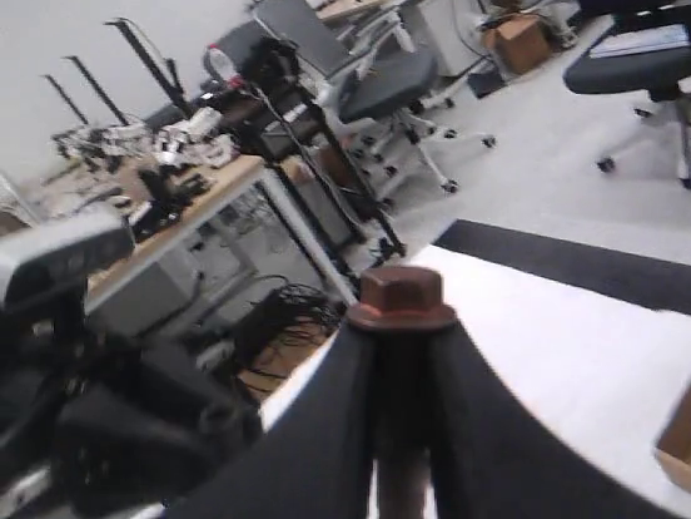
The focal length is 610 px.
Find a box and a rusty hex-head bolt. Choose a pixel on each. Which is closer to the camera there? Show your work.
Box: pixel (518, 41), depth ≈ 327.6 cm
Rusty hex-head bolt: pixel (402, 296), depth ≈ 10.9 cm
Comparison: 10.9 < 327.6
Closer: rusty hex-head bolt
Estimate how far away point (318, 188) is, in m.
2.583
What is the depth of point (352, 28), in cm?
343.0
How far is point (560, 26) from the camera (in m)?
3.302
